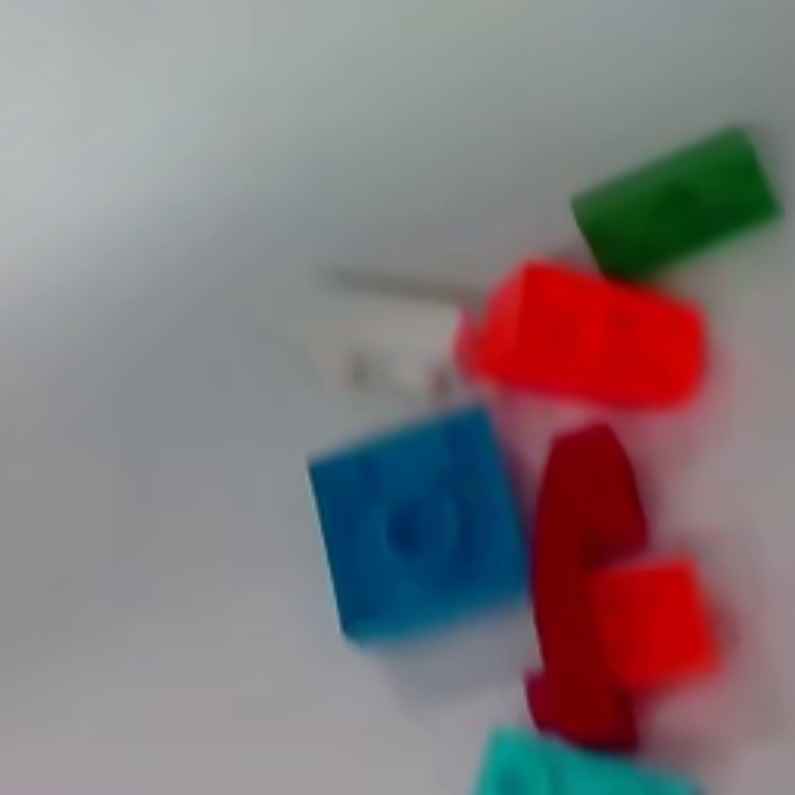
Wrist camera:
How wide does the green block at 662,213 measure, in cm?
1.7 cm
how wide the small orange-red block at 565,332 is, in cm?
2.0 cm
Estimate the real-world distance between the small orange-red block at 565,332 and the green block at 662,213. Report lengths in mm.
29 mm
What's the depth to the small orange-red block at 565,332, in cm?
30.6 cm
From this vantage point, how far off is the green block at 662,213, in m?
0.318 m
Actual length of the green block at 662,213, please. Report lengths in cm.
3.1 cm
